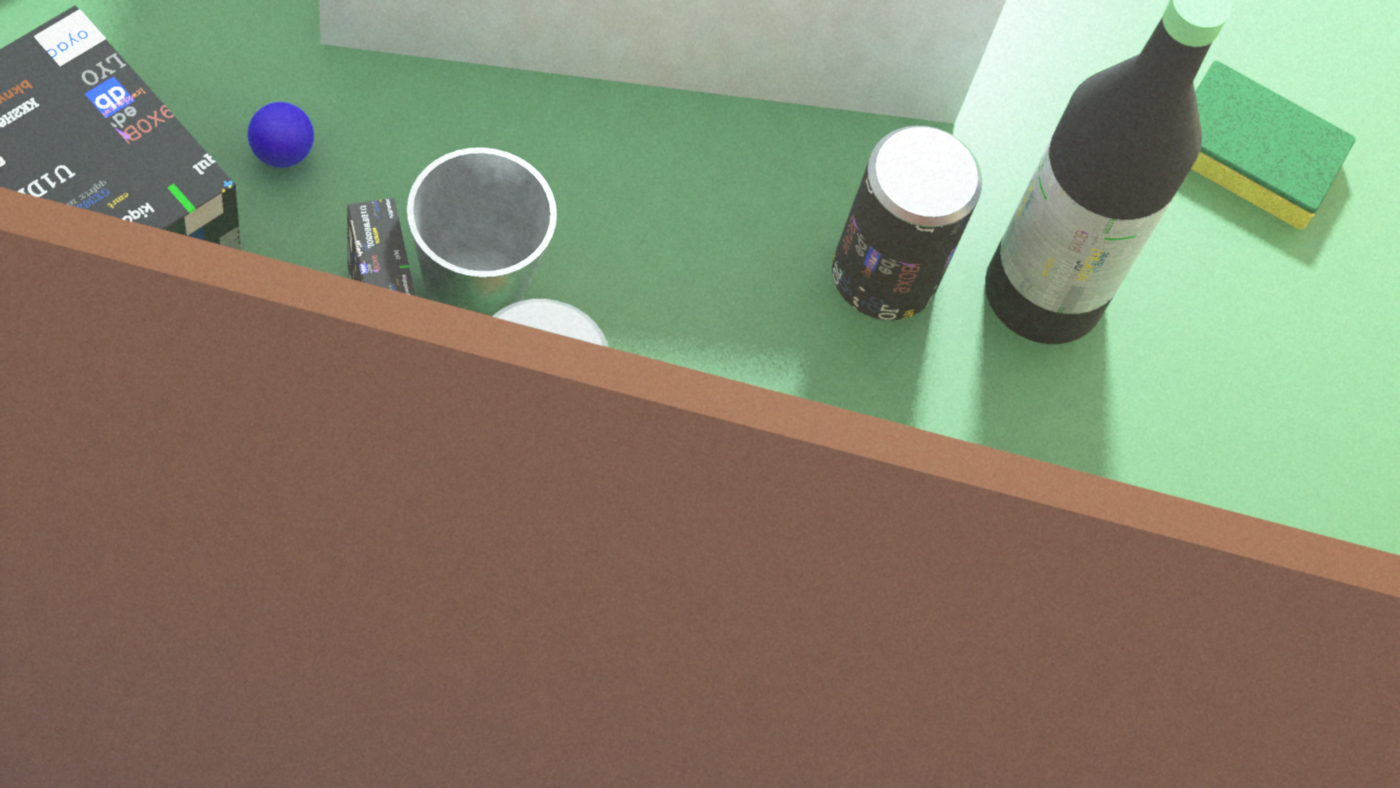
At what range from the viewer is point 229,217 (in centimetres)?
133.5

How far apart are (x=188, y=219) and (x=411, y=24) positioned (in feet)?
0.69

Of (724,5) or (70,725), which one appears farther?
(70,725)

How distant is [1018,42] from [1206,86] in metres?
0.12

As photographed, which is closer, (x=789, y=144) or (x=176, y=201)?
(x=176, y=201)

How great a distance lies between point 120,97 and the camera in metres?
1.32

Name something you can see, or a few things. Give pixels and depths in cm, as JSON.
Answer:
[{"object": "cup", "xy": [480, 228], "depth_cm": 139.0}, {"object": "ball", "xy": [280, 134], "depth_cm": 138.1}]

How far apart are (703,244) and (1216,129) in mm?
336

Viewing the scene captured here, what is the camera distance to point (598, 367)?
1.02m

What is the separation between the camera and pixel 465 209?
1.37m

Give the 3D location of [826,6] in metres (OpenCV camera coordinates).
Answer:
(0.075, -0.228, 1.389)

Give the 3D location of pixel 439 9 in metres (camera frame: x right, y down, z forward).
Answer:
(-0.156, -0.231, 1.415)

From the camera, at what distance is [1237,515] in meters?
1.03

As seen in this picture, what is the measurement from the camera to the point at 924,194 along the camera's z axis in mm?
1320

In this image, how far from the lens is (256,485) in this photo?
119.9cm

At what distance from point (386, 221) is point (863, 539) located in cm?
38.0

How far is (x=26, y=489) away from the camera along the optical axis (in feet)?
4.18

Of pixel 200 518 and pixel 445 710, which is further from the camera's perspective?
pixel 445 710
